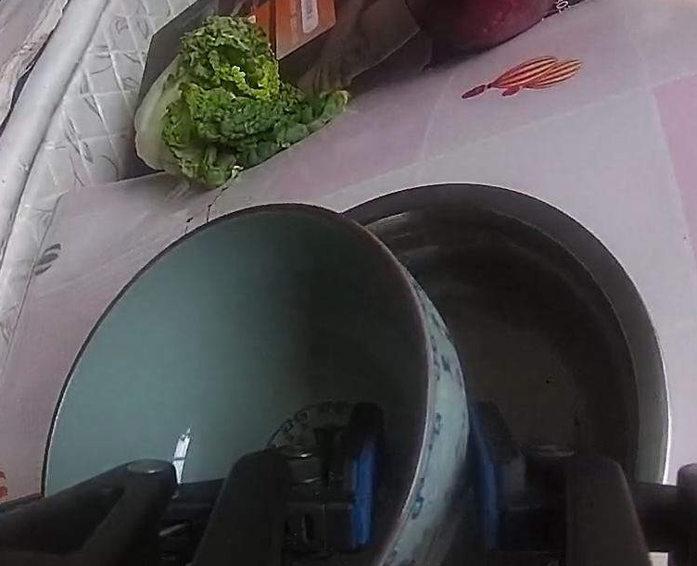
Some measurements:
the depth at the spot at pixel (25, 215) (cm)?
The spot at pixel (25, 215) sits about 64.5 centimeters away.
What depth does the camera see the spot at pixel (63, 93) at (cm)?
71.1 centimeters.
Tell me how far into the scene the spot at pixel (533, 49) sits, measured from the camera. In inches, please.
12.8 inches.
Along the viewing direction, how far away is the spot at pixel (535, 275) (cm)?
About 19.8 centimeters from the camera.
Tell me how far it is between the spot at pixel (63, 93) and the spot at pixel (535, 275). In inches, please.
It's about 26.4 inches.
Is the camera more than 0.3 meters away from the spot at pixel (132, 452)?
No
